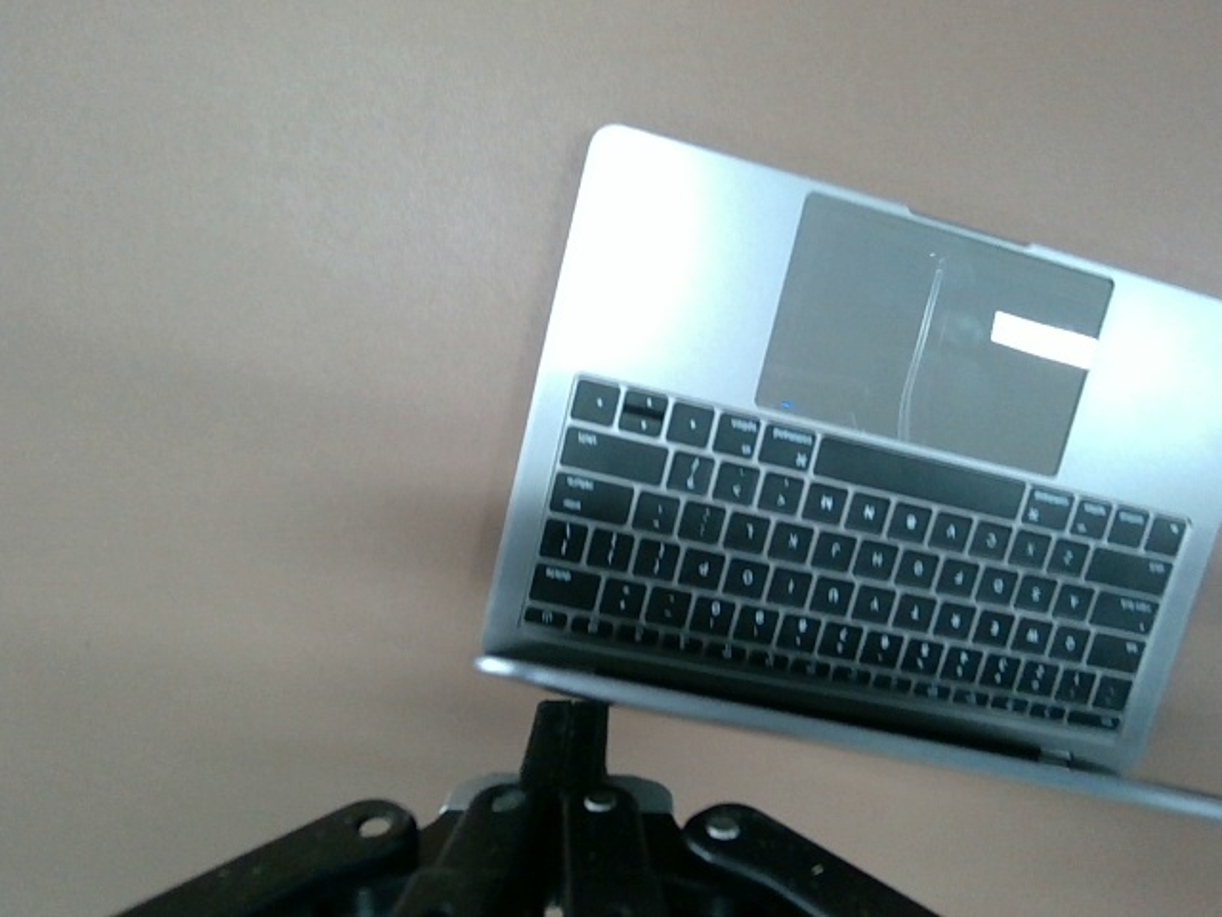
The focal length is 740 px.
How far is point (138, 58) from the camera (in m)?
0.256
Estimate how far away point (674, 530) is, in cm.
29.5
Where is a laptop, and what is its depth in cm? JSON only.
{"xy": [867, 478], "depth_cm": 30.0}
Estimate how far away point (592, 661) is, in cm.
30.0
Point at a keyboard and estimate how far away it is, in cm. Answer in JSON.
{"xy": [728, 539], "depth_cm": 29.7}
